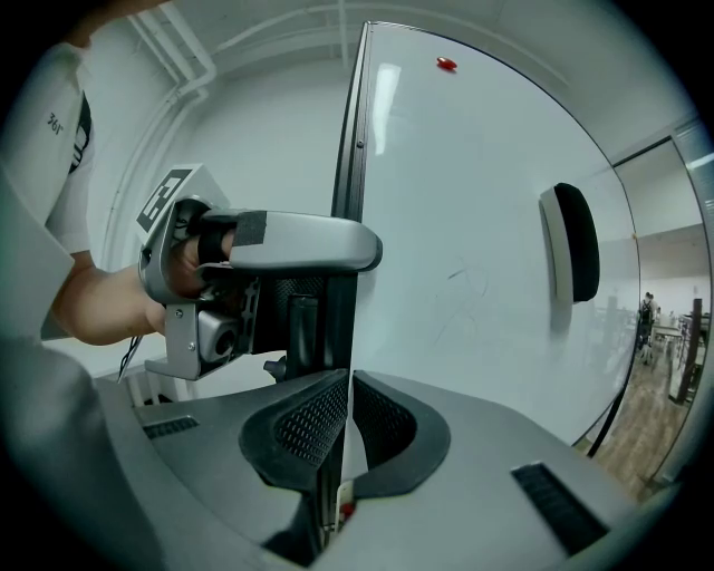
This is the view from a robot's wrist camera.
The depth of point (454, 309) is 9.4cm.
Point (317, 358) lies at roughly 11.3cm from the camera.
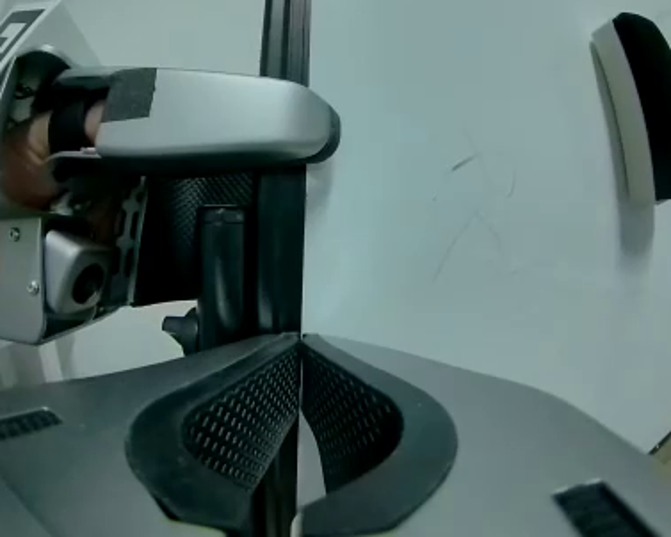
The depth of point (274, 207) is 10.9cm.
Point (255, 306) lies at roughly 11.9cm from the camera.
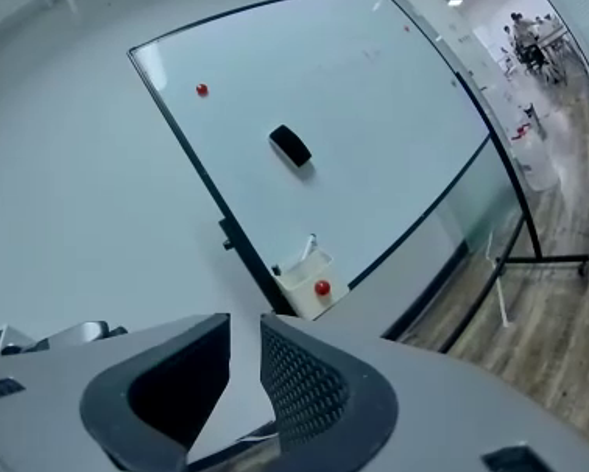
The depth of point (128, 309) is 97.4cm.
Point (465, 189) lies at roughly 158.7cm from the camera.
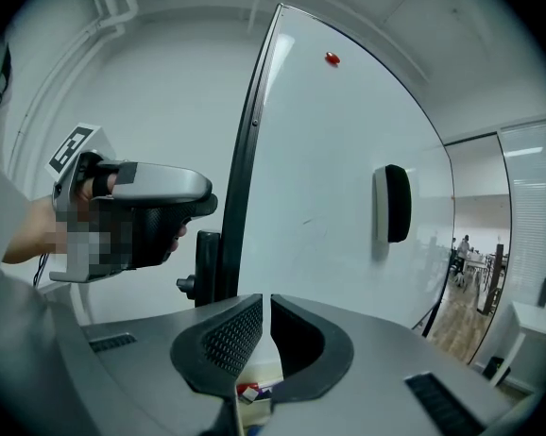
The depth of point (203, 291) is 11.1cm.
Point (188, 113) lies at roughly 48.9cm from the camera.
